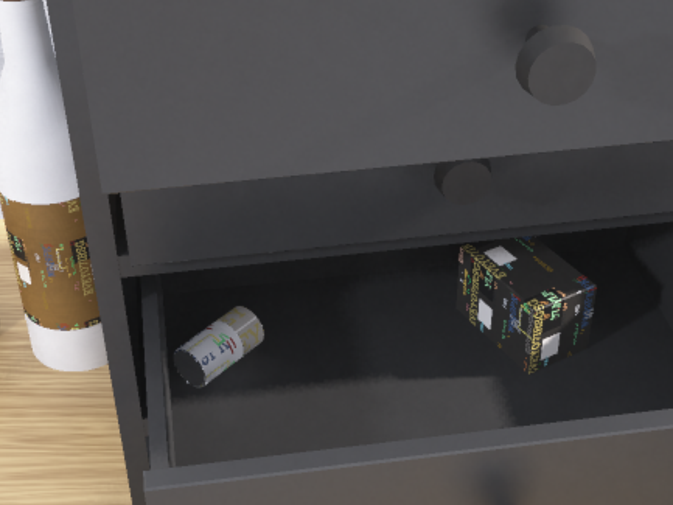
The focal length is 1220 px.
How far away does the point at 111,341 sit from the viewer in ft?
2.120

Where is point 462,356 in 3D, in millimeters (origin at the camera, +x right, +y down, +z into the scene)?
(74, 61, 719)

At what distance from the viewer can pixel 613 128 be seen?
47.0 cm

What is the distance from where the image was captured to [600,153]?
610 mm

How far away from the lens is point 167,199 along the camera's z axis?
58.7 centimetres

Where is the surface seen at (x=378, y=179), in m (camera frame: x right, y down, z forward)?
(0.020, -0.035, 0.599)

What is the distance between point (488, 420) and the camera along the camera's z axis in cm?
67.6

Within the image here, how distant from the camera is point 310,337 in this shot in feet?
2.410

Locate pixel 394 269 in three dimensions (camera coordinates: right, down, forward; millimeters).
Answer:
(37, 11, 788)

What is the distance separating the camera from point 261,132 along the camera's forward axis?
447 millimetres

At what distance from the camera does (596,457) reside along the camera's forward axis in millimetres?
540

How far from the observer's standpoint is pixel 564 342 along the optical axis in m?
0.708
